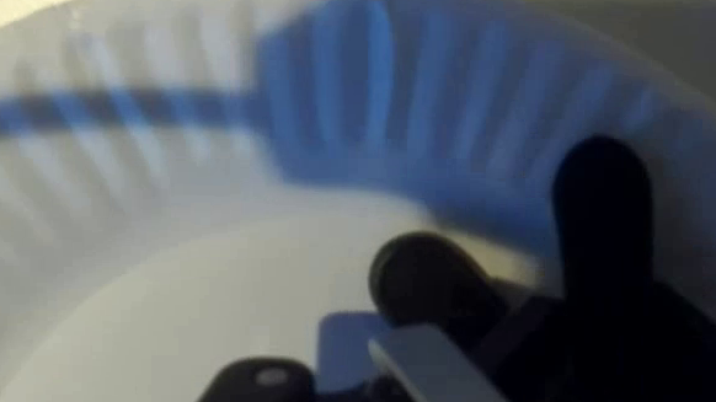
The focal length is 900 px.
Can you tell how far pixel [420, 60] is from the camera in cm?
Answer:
14.6 centimeters
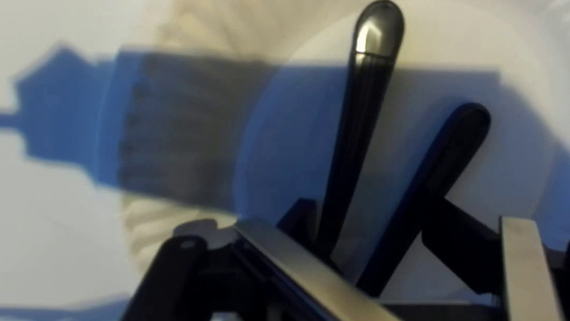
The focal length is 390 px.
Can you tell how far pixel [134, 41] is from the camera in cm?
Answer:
11.7 centimeters
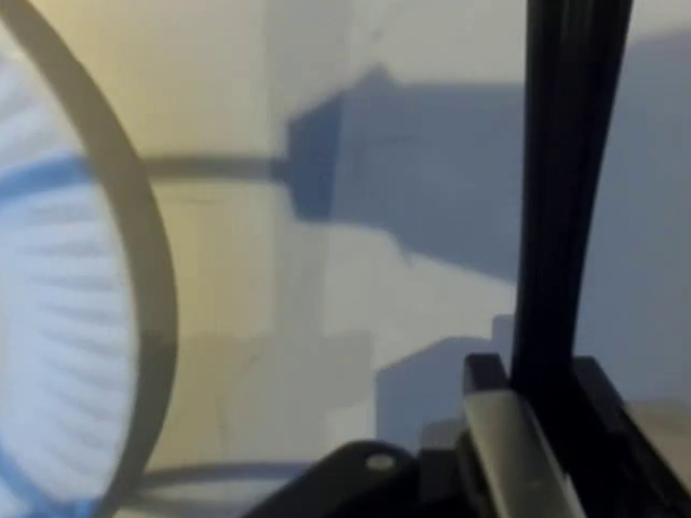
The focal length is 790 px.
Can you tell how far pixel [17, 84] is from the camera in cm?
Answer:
19.0 centimeters
